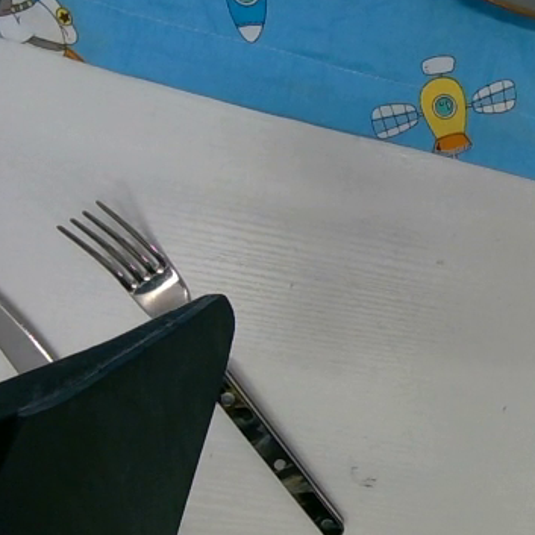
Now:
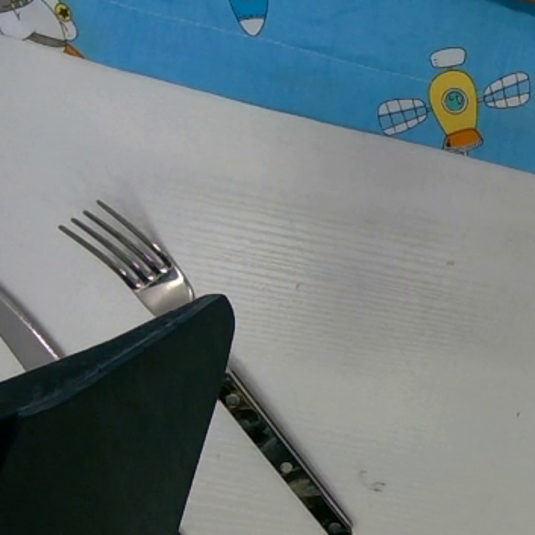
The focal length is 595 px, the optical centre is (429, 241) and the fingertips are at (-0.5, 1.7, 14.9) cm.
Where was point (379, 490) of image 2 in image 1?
[370, 485]
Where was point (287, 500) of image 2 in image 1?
[279, 498]
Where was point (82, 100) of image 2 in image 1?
[81, 103]
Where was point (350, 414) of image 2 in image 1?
[342, 411]
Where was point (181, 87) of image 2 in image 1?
[179, 91]
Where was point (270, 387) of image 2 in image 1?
[264, 386]
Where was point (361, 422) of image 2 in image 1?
[353, 418]
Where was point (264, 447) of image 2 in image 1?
[258, 445]
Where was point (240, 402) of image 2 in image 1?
[234, 400]
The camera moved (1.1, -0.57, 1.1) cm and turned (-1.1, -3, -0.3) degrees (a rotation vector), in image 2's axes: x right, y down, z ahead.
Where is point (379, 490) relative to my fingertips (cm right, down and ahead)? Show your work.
Same point in image 1: (370, 485)
Lens distortion: small
Without the rotation = (370, 485) rotated by (1.1, 3, 0.3) degrees = (400, 471)
Disparity in x = 400 - 379 = 21 px
Pixels from centre = 400 - 429 = -29 px
Depth = (focal length * move right - pixels from centre * move ahead) / disparity = (595 * 1.1 - (-29) * 1.1) / 21 = (654.5 - (-31.9)) / 21 = 686.4 / 21 = 32.7 cm
Right of the camera = (x - centre x) * depth / focal length = (379 - 429) * 32.7 / 595 = -2.7 cm
Down from the camera = (y - centre y) * depth / focal length = (490 - 241) * 32.7 / 595 = 13.7 cm
Offset = (right, down, depth) - fingertips = (-2.7, 13.7, 32.7) - (-0.5, 1.7, 14.9) = (-2.2, 12.0, 17.8) cm
Between the fingers? no
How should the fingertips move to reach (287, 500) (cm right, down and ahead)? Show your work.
Same point in image 1: (279, 498)
Lens distortion: small
Without the rotation = (279, 498) rotated by (1.1, 3, 0.3) degrees = (312, 481)
Disparity in x = 312 - 287 = 25 px
Pixels from centre = 312 - 429 = -117 px
Depth = (focal length * move right - pixels from centre * move ahead) / disparity = (595 * 1.1 - (-117) * 1.1) / 25 = (654.5 - (-128.7)) / 25 = 783.2 / 25 = 31.3 cm
Right of the camera ~ -7.6 cm
Down from the camera ~ 13.8 cm
Offset = (right, down, depth) - fingertips = (-7.6, 13.8, 31.3) - (-0.5, 1.7, 14.9) = (-7.1, 12.1, 16.4) cm
Between the fingers? no
